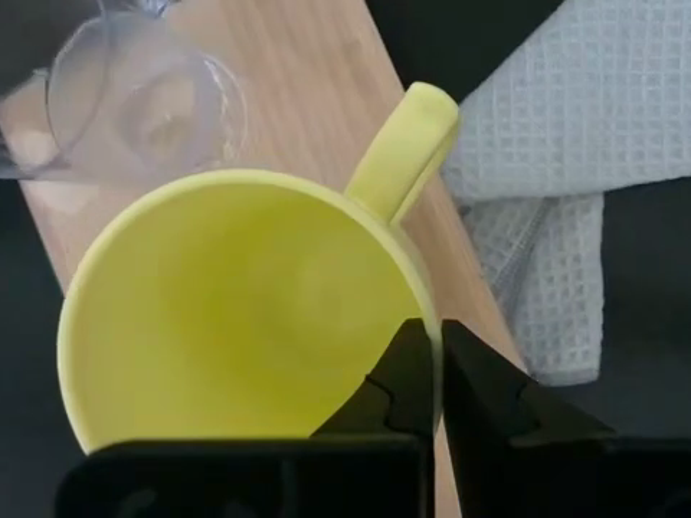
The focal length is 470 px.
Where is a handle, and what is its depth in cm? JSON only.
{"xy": [403, 141], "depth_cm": 11.2}
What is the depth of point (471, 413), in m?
0.073
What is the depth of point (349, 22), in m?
0.203
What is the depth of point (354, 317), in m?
0.141
